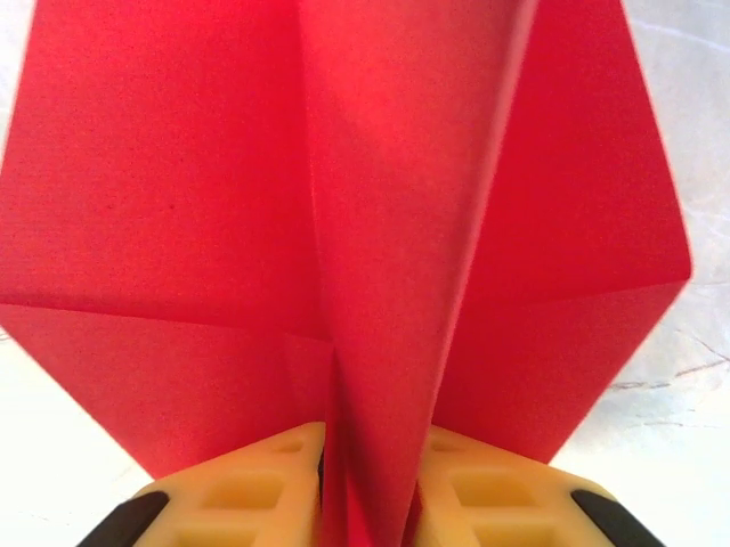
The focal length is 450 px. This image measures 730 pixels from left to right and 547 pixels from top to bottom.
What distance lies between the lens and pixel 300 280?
82 millimetres

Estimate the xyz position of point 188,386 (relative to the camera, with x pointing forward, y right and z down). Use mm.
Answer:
(84, -32, 21)

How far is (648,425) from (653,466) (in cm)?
1.1

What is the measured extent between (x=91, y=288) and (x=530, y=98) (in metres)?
0.084

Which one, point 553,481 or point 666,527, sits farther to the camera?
point 666,527

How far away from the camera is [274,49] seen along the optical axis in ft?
0.245

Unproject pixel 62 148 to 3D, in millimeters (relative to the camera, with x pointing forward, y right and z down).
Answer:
(77, -51, -22)

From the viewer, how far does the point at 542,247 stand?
8.1cm

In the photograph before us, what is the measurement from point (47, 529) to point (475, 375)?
0.116 m

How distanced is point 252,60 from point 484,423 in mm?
79

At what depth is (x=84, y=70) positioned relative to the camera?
0.244ft

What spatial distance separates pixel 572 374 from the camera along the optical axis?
87 millimetres

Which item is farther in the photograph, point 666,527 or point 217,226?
point 666,527

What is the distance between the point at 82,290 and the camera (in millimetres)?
79

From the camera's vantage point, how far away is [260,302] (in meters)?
0.082

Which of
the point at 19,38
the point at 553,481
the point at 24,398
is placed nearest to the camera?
the point at 553,481

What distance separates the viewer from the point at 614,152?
7.9 cm
